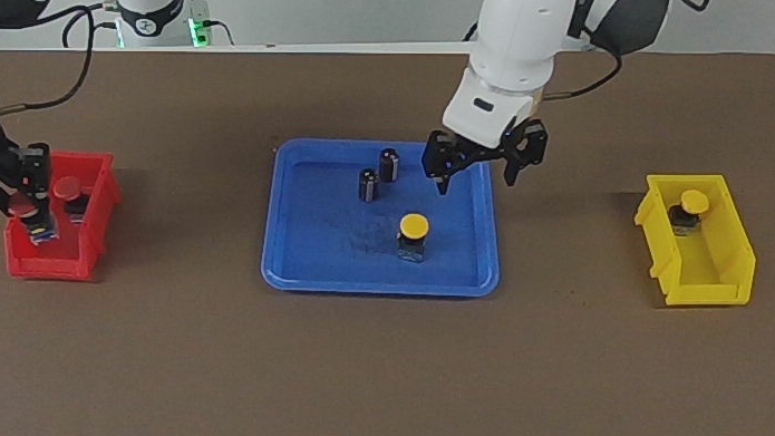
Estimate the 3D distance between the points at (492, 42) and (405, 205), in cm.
42.4
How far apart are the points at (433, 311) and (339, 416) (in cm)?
19.3
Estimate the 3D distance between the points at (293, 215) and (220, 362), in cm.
24.5
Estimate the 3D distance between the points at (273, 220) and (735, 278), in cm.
65.6
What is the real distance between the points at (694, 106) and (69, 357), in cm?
106.3
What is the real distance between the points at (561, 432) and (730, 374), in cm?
24.7
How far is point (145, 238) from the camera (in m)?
1.015
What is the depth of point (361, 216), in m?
1.039
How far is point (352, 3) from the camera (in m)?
1.946
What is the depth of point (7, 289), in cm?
96.0
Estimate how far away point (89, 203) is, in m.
0.964
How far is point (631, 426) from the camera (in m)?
0.864
